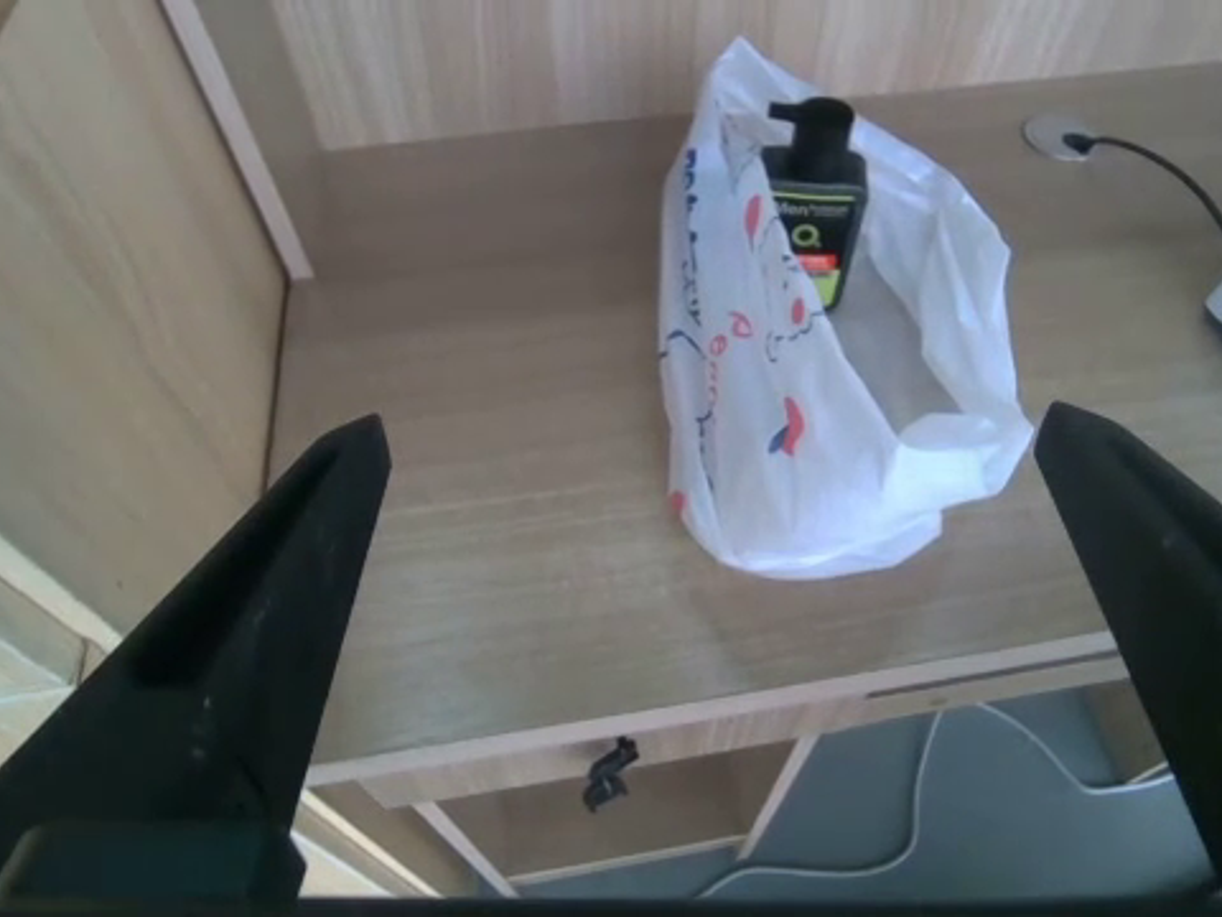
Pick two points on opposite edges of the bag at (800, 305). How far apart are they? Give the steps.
Real size ≈ 19.9 cm
Endpoints: (661, 317), (1001, 290)
Apparent size = √((1001 - 661)² + (317 - 290)²) = 341 px
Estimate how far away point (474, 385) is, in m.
0.502
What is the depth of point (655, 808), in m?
0.885
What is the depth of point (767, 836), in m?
0.993
